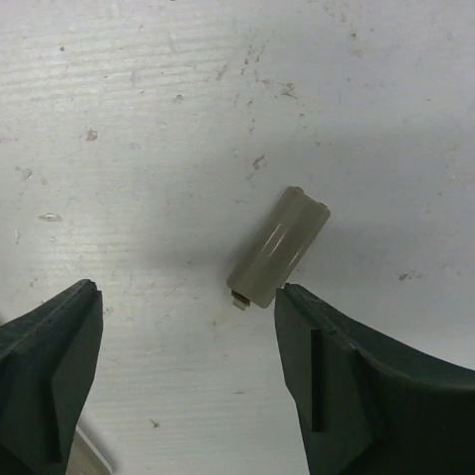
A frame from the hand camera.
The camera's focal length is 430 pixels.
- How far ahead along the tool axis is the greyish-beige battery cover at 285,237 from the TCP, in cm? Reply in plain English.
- It's 4.7 centimeters.
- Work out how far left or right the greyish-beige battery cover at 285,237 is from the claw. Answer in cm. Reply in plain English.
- Estimate: 4.4 centimeters to the right.
